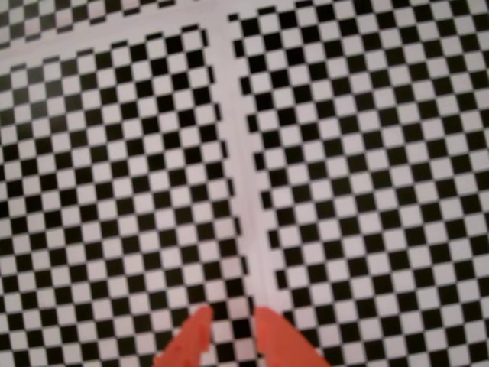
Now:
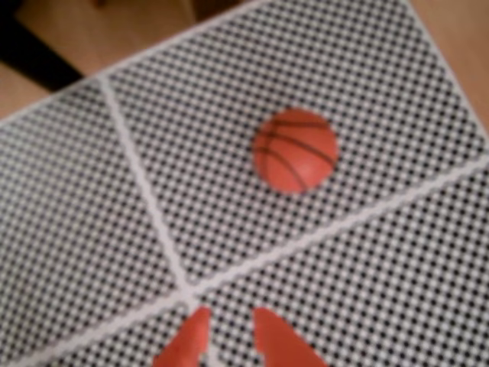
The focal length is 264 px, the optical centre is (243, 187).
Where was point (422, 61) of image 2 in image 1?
out of view
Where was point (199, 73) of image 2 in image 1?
out of view
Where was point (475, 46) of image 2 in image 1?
out of view
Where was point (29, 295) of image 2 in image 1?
out of view
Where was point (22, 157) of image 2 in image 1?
out of view
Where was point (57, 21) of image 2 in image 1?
out of view
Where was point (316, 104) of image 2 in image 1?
out of view
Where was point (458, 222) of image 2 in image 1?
out of view
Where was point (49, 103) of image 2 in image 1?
out of view
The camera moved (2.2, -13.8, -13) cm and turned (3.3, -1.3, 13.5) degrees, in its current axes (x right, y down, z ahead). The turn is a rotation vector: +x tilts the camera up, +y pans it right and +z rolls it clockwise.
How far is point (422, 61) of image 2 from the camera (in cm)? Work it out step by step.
Same point in image 1: out of view, so can't triangulate
Estimated depth ≈ 21.9 cm
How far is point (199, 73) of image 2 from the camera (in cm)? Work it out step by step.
Same point in image 1: out of view, so can't triangulate
Estimated depth ≈ 22.8 cm
